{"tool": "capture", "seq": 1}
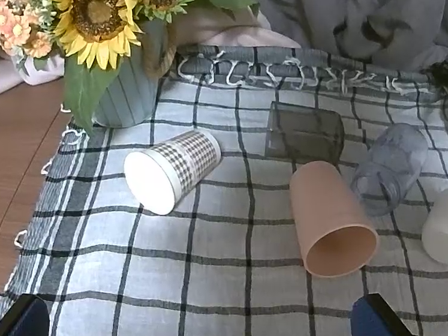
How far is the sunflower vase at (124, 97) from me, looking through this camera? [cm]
46.4
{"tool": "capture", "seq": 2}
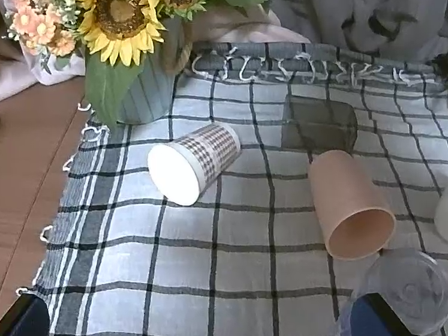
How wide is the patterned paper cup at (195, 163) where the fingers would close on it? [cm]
6.1
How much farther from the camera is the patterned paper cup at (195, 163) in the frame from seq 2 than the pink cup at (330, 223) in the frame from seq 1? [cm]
7.6
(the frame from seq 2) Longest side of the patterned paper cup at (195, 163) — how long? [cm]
10.7
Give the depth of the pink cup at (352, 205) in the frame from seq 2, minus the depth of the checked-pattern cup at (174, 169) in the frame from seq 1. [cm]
-5.5
